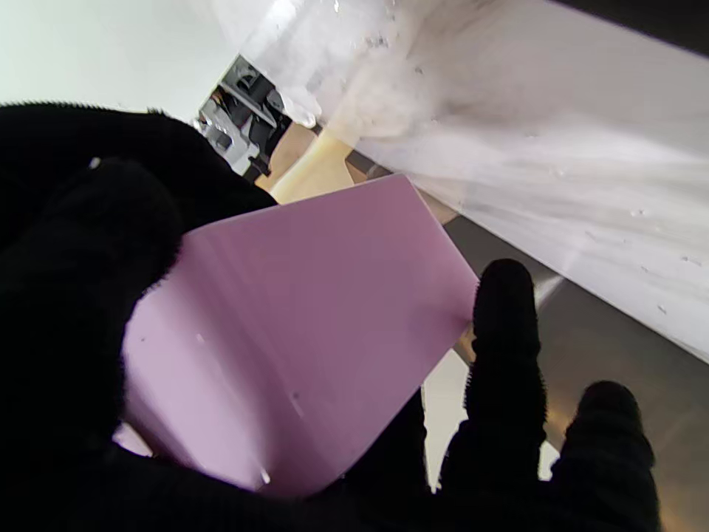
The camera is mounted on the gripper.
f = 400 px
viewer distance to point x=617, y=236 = 273mm
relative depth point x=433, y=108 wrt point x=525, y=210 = -71mm
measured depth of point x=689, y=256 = 222mm
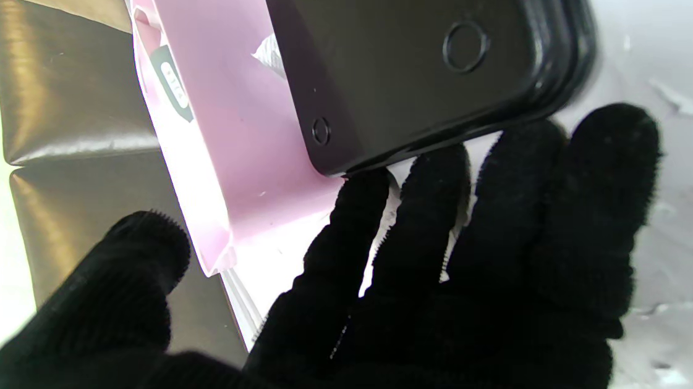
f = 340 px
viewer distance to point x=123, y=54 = 527mm
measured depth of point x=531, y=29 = 84mm
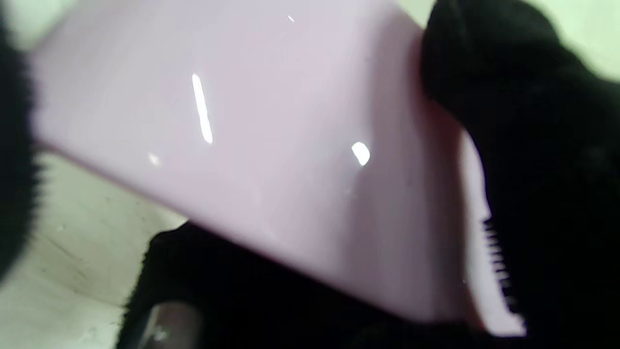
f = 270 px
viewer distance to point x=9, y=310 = 129mm
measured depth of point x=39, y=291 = 142mm
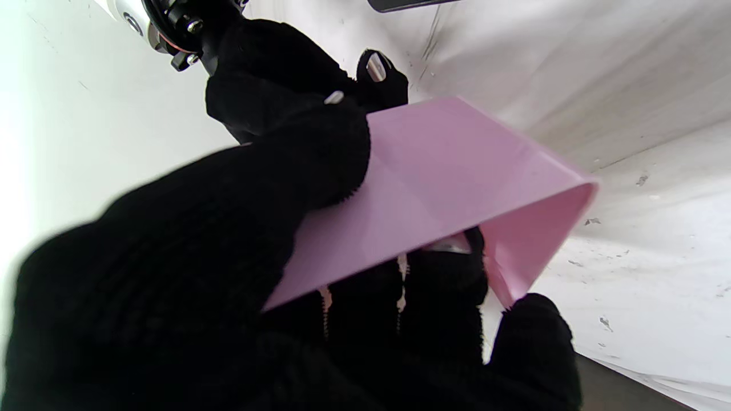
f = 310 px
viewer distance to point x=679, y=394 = 330mm
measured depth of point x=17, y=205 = 639mm
